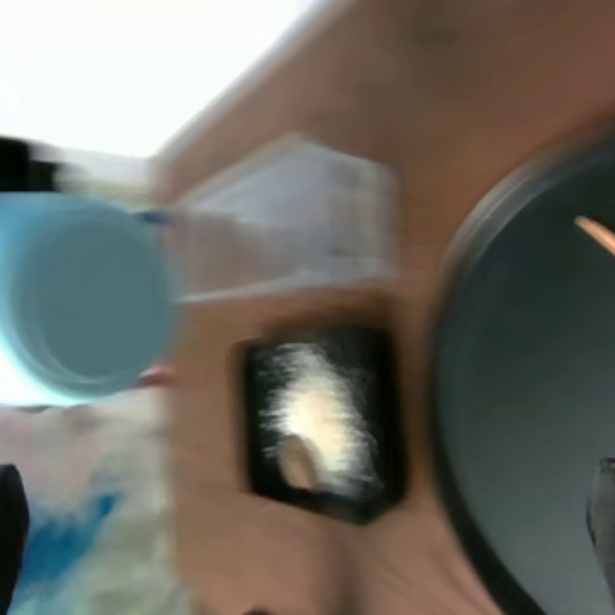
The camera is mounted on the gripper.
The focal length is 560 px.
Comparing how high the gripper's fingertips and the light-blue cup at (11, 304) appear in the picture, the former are lower.
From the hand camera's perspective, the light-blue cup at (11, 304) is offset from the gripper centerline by 1.6 cm up.
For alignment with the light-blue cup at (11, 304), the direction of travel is left.
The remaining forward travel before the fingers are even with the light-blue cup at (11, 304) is 4.8 cm.
